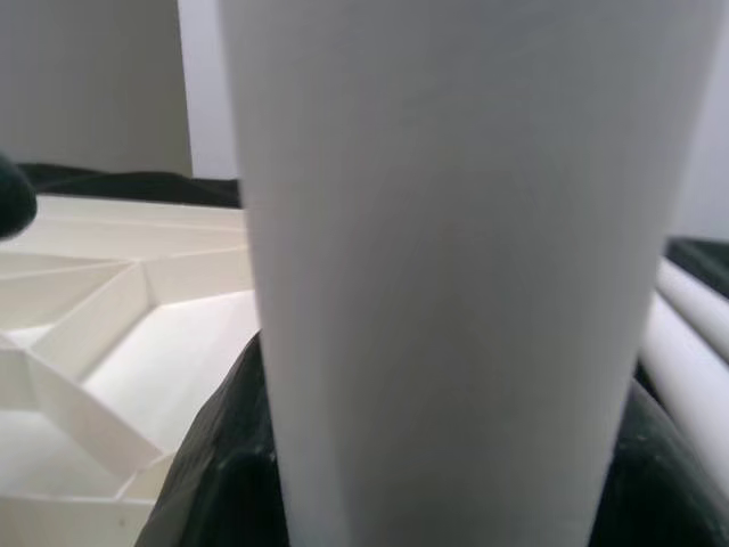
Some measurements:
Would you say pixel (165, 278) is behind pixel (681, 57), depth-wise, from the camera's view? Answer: yes
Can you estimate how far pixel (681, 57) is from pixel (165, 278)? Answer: about 0.300 meters
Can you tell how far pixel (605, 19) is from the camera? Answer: about 0.044 meters
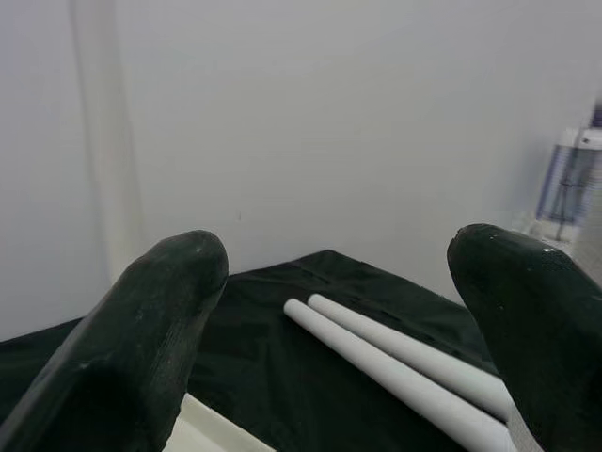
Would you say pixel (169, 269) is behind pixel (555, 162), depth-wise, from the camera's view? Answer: no
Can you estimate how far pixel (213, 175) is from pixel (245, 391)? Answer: about 0.283 meters
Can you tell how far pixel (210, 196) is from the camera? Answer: about 0.528 meters
